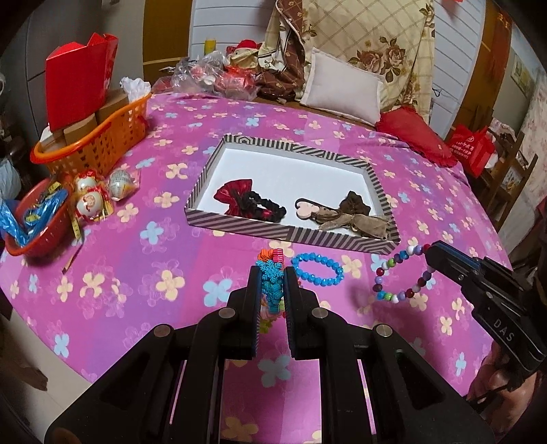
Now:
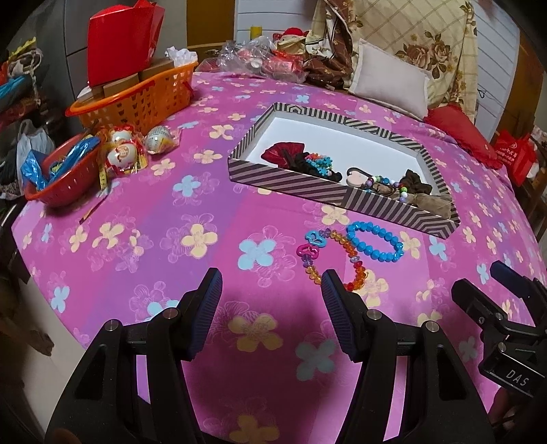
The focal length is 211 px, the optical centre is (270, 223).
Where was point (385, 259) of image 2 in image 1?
[326, 284]
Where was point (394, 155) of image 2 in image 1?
[340, 175]
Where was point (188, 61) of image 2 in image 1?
[142, 94]
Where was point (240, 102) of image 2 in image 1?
[193, 132]
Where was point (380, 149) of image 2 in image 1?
[327, 171]
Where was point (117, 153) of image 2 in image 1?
[85, 202]
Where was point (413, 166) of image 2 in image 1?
[358, 183]
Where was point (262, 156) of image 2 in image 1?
[215, 197]
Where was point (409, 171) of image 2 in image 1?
[350, 193]
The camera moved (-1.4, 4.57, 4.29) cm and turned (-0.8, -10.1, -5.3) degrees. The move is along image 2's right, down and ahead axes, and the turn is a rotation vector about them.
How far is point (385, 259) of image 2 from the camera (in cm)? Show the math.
Match in image 1: (326, 284)
Lens distortion: too large to triangulate
Estimated depth ~ 20.2 cm
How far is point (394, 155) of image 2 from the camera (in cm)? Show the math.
Match in image 1: (340, 175)
Lens distortion: too large to triangulate
Estimated depth ~ 35.1 cm
